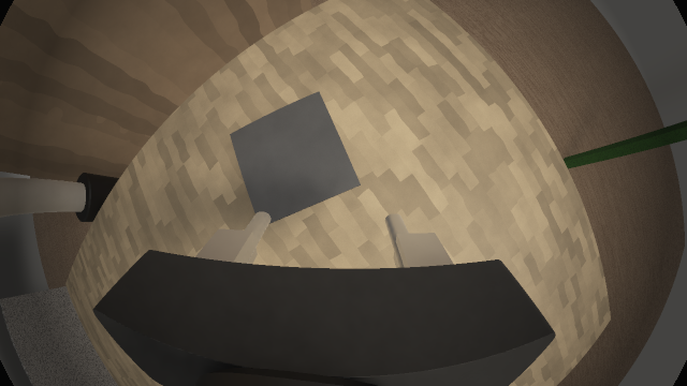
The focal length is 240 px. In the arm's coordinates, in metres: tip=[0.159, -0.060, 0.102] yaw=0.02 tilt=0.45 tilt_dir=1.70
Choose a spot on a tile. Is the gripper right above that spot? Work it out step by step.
Tile: at (293, 159)
Spot straight below the gripper: (337, 215)
Gap right in the image ≈ -0.044 m
Gap up in the image ≈ 0.055 m
Image right, in the arm's axes = (cos(yaw), sin(yaw)) = (cos(0.02), sin(0.02)) = (1.000, 0.020)
Image up, in the arm's axes = (-sin(yaw), cos(yaw)) = (-0.020, 1.000)
Move = gap right * image right + gap up * image up = -0.044 * (1.000, 0.020) + 0.055 * (-0.020, 1.000) = (-0.045, 0.054) m
New position = tip + move = (0.159, -0.060) + (-0.045, 0.054) = (0.114, -0.006) m
Length of the move = sqrt((-0.045)^2 + 0.054^2) = 0.070 m
Lined up (within 0.02 m)? 0.070 >= 0.02, so no
